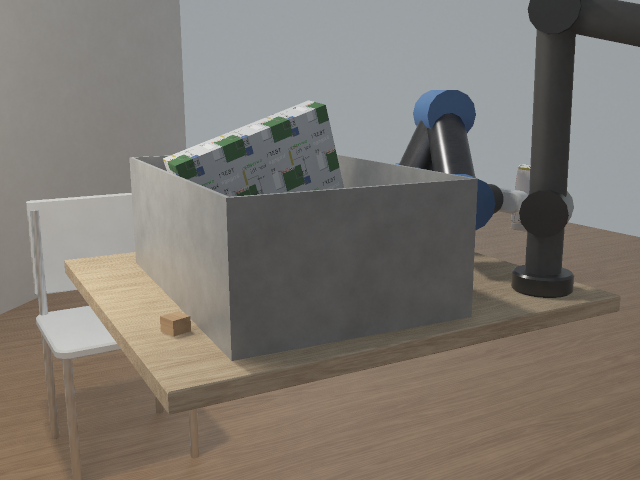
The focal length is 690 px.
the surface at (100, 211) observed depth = 2.40m
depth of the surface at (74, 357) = 2.04m
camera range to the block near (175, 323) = 1.01m
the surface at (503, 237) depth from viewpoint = 5.71m
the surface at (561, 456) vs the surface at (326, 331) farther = The surface at (561, 456)
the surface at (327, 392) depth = 2.81m
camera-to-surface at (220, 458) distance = 2.31m
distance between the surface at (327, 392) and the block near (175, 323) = 1.88m
